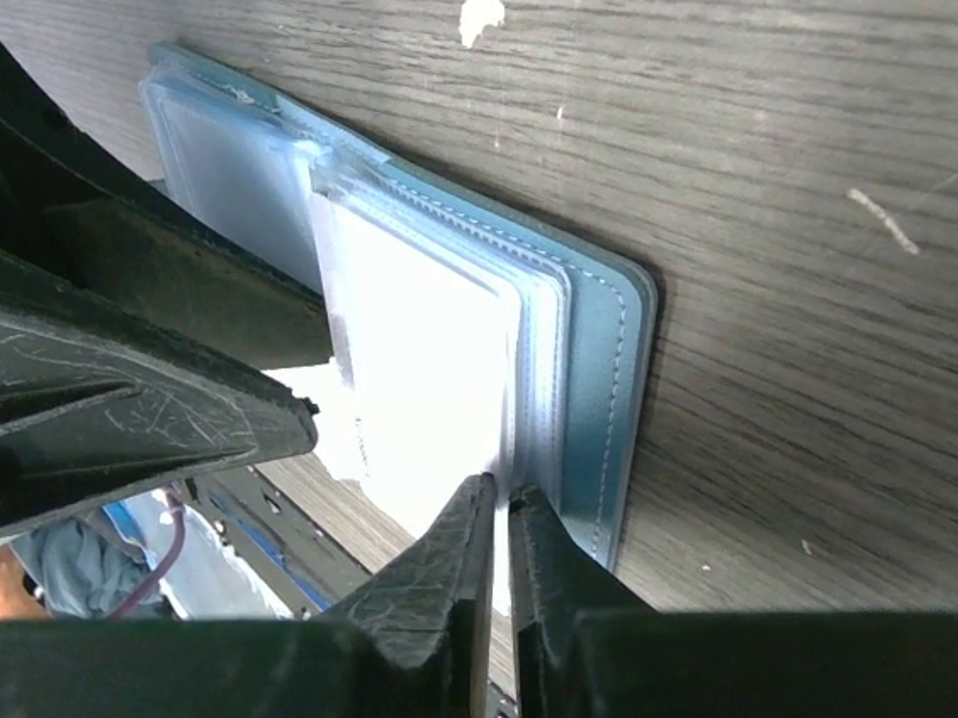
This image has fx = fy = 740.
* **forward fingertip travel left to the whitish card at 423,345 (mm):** 21
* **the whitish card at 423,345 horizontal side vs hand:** left
